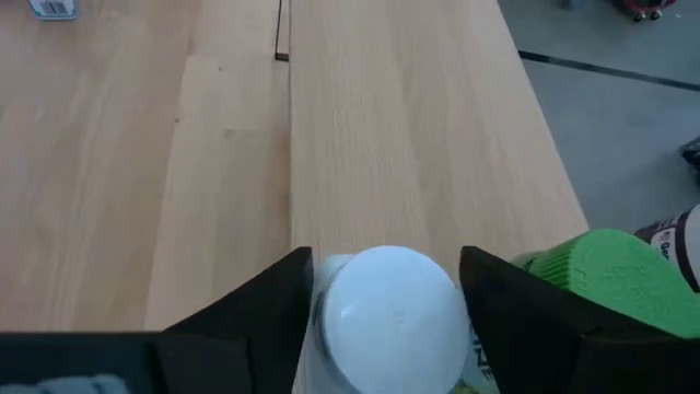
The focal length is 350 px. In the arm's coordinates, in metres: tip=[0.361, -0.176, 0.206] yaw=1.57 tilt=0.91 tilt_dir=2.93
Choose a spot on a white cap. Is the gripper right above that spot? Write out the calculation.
White cap: pixel (389, 312)
Where the gripper would land: (385, 258)
Offset right in the picture ≈ -0.004 m
Offset up in the picture ≈ -0.019 m
Picture right, in the arm's axes = (cos(yaw), sin(yaw)) = (cos(1.57), sin(1.57)) = (0.001, 1.000)
Picture up, in the arm's axes = (-sin(yaw), cos(yaw)) = (-1.000, 0.001)
Move = offset right × picture right + offset up × picture up = -0.004 × (0.001, 1.000) + (-0.019) × (-1.000, 0.001) = (0.019, -0.004) m
Goal = tip + move = (0.361, -0.176) + (0.019, -0.004) = (0.380, -0.180) m
Distance to move = √(0.019² + (-0.004)²) = 0.019 m
Lined up (within 0.02 m)? 0.019 < 0.02, so yes
